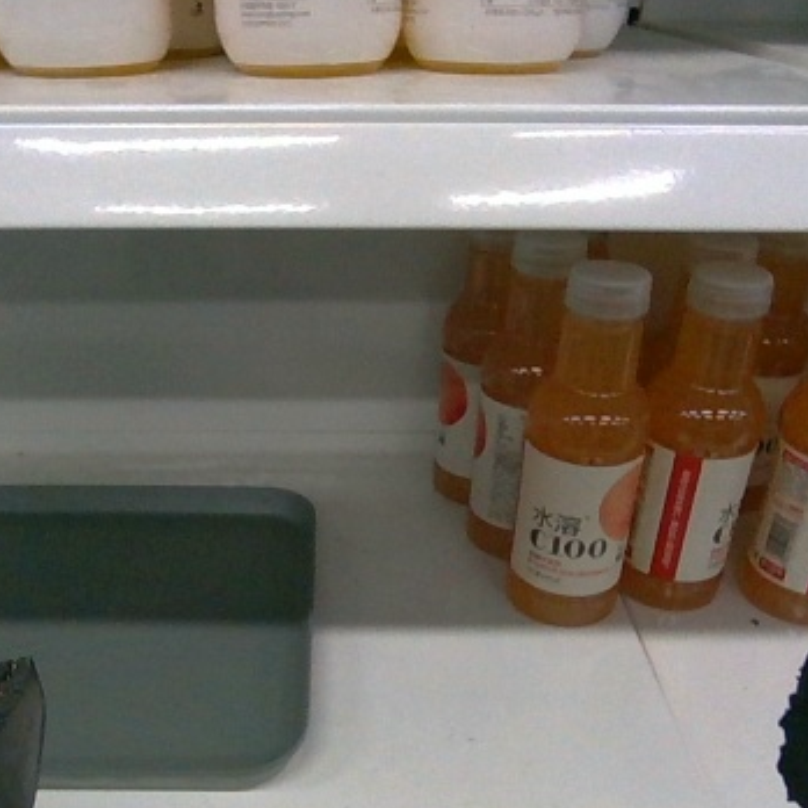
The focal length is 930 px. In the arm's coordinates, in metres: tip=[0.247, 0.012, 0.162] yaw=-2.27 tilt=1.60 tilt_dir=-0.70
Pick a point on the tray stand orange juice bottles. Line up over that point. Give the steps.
Tray stand orange juice bottles: pixel (660, 446)
Going straight down, the gripper lands: below the picture
Gap right in the picture: about 0.167 m
Gap up in the picture: about 0.359 m
Picture right, in the arm's axes = (cos(yaw), sin(yaw)) = (cos(-2.27), sin(-2.27)) = (-0.644, -0.765)
Picture up, in the arm's axes = (-sin(yaw), cos(yaw)) = (0.765, -0.644)
Move = gap right * picture right + gap up * picture up = 0.167 * (-0.644, -0.765) + 0.359 * (0.765, -0.644) = (0.167, -0.359) m
New position = tip + move = (0.247, 0.012) + (0.167, -0.359) = (0.414, -0.347) m
Length of the move = sqrt(0.167^2 + (-0.359)^2) = 0.396 m
Lined up before moving (within 0.02 m)? 0.396 >= 0.02, so no
